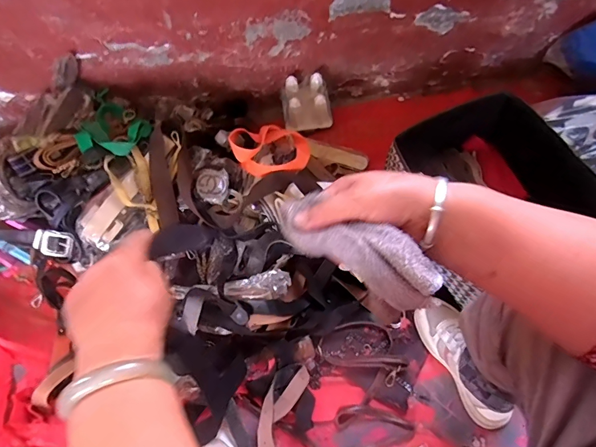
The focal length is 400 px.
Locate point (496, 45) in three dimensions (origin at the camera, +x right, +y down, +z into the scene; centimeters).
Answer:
(50.8, -45.6, 102.4)

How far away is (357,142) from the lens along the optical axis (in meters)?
1.038

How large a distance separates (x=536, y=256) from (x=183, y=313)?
0.583 m

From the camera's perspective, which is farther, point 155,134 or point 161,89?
point 161,89

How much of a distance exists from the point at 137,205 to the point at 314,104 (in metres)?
0.493

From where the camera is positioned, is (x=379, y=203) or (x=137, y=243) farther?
(x=137, y=243)

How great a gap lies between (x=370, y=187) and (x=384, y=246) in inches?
1.96

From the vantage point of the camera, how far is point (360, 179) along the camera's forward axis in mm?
327

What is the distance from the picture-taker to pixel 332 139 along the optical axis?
104.3cm

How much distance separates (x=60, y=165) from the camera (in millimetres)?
776

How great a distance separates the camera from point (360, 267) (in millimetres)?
296

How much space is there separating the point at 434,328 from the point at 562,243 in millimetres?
503

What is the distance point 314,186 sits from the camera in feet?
2.654

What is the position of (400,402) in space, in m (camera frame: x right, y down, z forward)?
(0.189, 0.330, 0.737)

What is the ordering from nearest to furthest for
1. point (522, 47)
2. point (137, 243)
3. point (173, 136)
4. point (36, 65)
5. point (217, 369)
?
point (137, 243)
point (217, 369)
point (173, 136)
point (36, 65)
point (522, 47)

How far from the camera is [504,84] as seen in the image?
44.68 inches

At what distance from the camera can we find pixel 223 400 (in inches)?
26.56

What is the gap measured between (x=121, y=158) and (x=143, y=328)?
60.7 centimetres

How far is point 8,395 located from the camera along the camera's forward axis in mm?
760

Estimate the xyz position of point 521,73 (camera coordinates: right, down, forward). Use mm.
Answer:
(610, -411, 1094)

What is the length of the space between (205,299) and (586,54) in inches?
41.15

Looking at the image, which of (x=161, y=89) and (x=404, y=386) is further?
(x=161, y=89)

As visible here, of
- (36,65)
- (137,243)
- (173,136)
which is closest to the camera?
(137,243)
